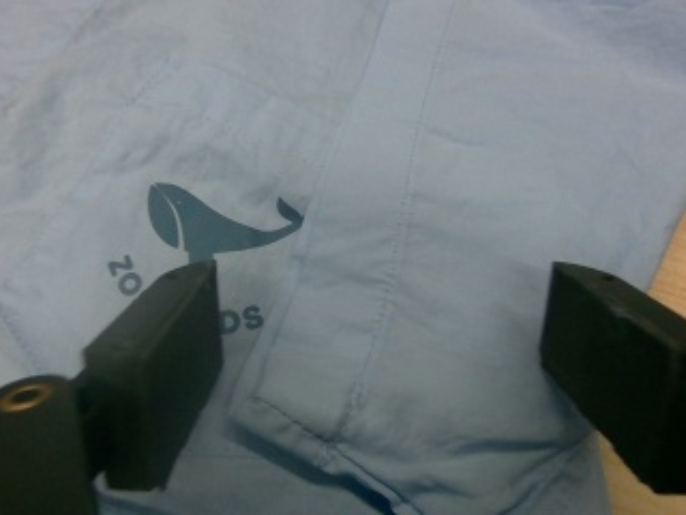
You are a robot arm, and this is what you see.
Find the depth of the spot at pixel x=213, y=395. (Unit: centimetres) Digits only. 8.9
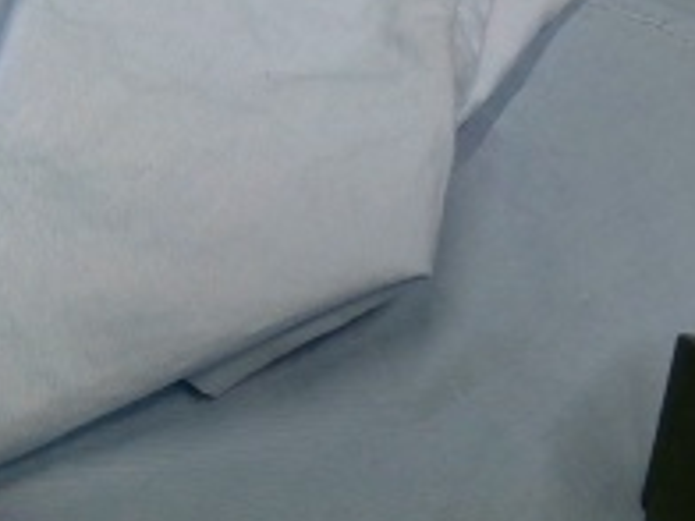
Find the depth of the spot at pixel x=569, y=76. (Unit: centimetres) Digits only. 12.6
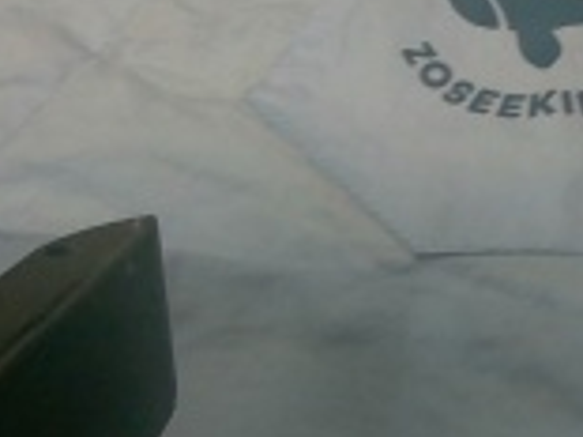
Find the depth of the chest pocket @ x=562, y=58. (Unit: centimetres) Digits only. 13.2
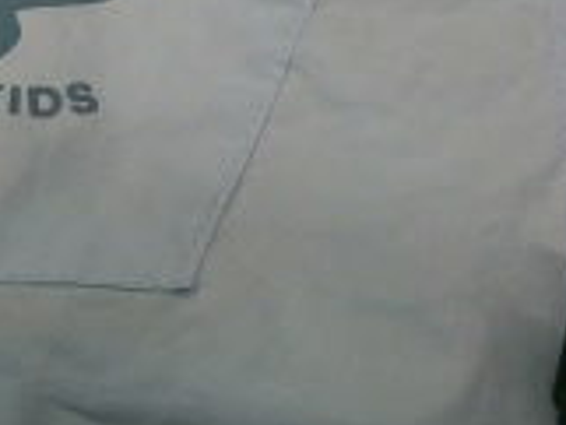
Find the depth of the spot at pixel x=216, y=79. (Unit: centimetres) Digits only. 10.4
